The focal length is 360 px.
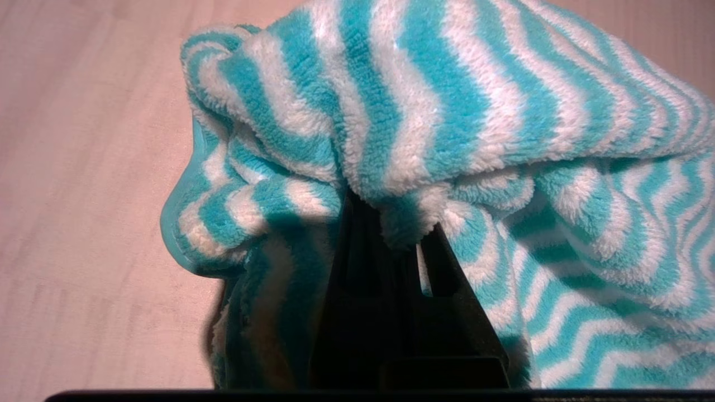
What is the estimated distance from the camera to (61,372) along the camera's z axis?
13.5 cm

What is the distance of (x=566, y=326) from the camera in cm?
13.0

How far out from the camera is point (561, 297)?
13.0cm

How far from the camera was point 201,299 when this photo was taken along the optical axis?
15.1cm

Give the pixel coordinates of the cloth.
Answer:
(446, 129)

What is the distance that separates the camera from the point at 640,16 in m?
0.23

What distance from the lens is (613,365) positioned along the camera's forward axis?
0.13 metres

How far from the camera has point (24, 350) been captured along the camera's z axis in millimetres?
132

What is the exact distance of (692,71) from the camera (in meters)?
0.23
